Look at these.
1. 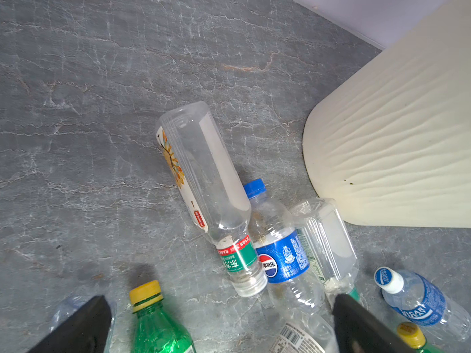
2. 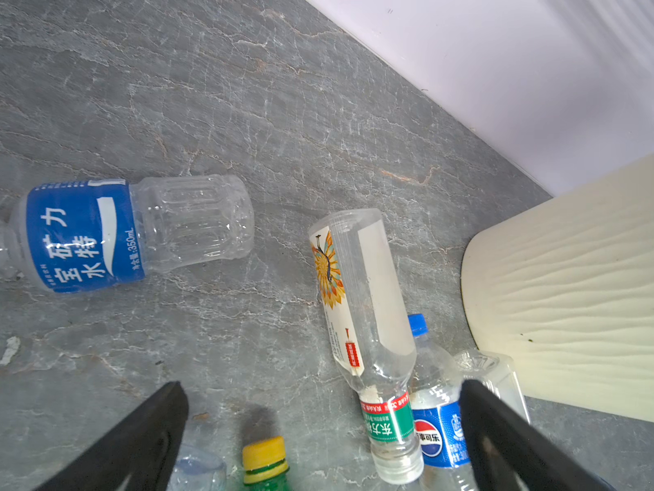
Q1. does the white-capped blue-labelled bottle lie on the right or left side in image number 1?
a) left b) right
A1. b) right

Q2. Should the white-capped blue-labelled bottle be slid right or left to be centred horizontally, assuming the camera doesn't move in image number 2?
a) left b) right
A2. b) right

